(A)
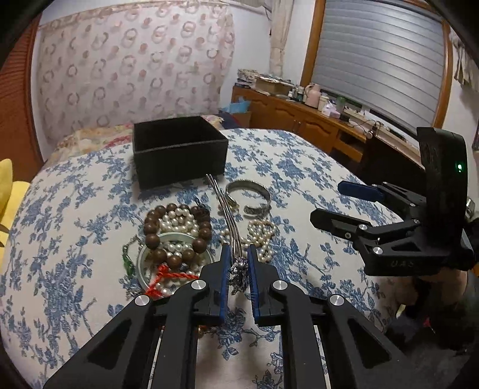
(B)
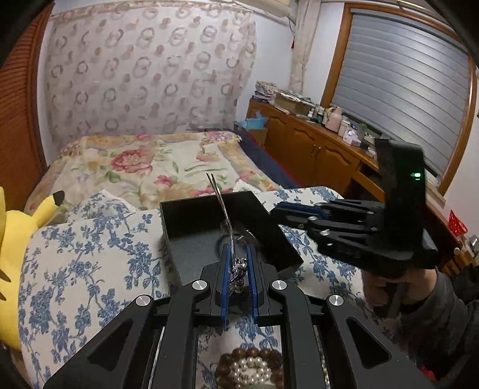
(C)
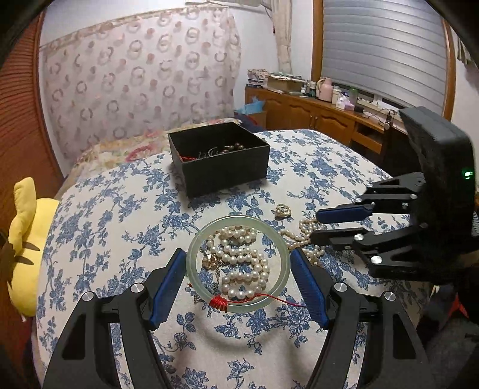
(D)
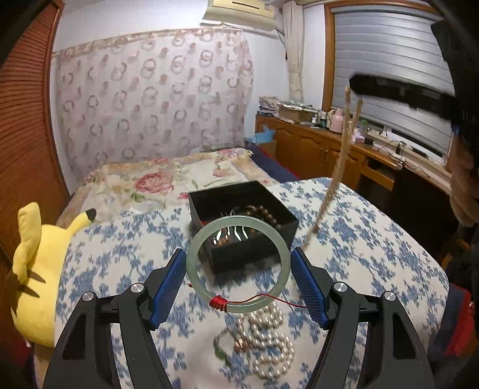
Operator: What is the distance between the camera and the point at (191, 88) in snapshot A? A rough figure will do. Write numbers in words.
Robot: One hundred seventy-seven centimetres
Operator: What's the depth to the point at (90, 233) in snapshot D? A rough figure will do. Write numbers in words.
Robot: Twenty-seven centimetres
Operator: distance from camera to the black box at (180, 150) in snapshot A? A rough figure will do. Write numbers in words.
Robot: Twenty-one centimetres
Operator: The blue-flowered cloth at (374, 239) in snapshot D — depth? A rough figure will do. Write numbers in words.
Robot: Twenty-nine centimetres
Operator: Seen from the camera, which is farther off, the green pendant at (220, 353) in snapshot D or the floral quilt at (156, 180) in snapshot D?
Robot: The floral quilt
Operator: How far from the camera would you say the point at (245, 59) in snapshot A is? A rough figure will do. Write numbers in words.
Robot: One hundred eighty-two centimetres
